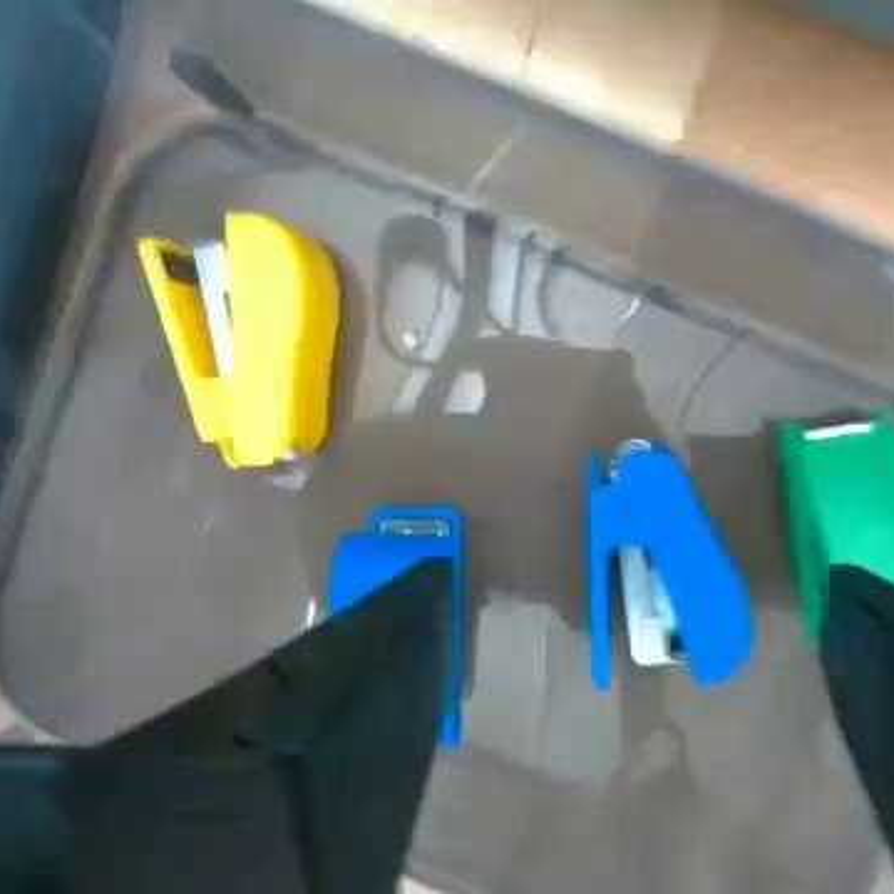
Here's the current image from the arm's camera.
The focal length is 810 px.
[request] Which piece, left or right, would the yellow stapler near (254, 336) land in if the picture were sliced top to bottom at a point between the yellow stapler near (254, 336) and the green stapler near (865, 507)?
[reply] left
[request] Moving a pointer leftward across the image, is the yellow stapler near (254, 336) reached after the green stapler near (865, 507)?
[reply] yes
